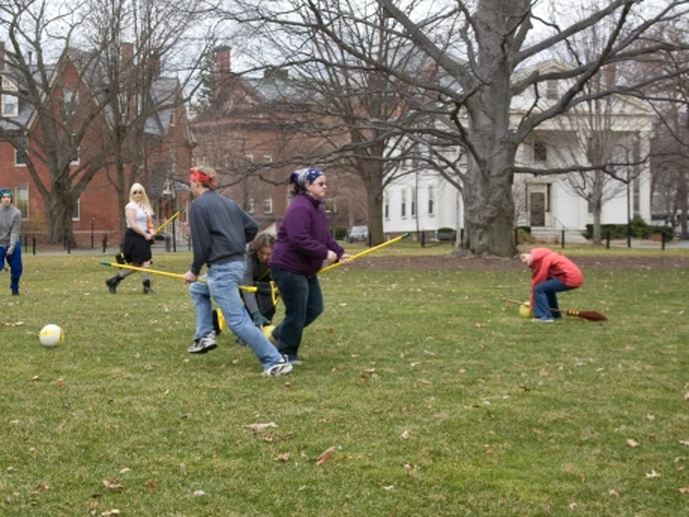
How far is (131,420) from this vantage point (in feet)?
24.2

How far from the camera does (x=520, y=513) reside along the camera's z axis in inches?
222

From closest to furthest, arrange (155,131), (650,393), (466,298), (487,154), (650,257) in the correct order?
(650,393) < (466,298) < (487,154) < (650,257) < (155,131)

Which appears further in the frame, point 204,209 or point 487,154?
point 487,154

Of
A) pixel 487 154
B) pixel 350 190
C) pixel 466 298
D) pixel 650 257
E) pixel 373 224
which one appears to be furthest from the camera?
pixel 350 190

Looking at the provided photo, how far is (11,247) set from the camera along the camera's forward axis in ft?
51.4

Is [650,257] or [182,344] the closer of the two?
[182,344]

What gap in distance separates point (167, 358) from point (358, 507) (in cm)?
480

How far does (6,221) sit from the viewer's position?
1552 cm

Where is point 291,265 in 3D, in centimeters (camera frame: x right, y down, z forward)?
(-50, 6, 934)

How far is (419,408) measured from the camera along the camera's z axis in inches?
312

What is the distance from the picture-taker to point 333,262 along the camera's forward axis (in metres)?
9.66

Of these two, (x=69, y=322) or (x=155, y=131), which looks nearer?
(x=69, y=322)

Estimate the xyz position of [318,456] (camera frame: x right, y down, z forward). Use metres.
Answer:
(-0.17, 1.32, 6.58)

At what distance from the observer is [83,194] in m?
61.1

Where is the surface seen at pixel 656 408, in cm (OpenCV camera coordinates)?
(251, 120, 818)

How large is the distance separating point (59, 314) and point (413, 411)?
273 inches

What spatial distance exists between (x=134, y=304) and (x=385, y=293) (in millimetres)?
4693

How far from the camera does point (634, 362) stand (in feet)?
33.2

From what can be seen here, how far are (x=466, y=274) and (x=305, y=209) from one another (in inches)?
526

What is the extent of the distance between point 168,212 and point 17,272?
51956 mm

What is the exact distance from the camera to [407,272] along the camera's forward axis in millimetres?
23197

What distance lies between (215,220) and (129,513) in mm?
4231
